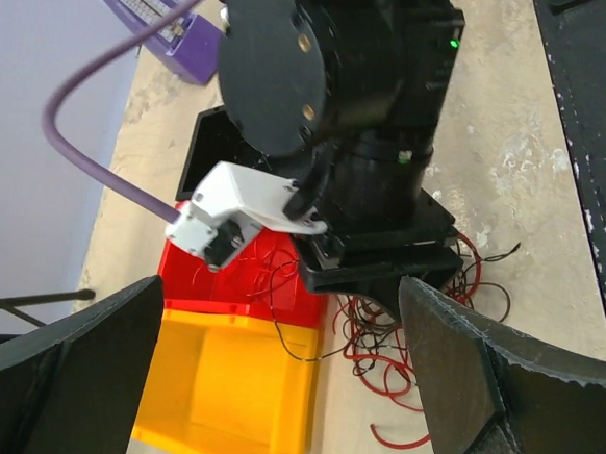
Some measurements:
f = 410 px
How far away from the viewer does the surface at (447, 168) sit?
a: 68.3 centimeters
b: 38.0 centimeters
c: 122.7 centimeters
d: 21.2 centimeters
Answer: b
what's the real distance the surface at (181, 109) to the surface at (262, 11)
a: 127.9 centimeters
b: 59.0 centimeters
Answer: b
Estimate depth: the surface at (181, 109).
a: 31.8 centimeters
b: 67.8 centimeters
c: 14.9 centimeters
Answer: b
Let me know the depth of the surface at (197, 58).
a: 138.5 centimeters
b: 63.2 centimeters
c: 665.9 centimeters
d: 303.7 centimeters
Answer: b
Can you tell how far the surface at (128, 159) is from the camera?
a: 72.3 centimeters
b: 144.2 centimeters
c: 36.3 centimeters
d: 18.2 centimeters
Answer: a
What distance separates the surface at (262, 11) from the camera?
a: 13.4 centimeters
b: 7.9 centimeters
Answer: a
